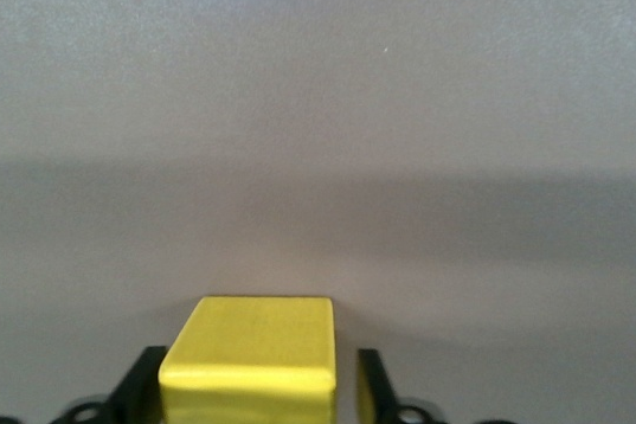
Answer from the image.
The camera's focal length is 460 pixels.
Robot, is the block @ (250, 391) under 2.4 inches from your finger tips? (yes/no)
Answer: Yes
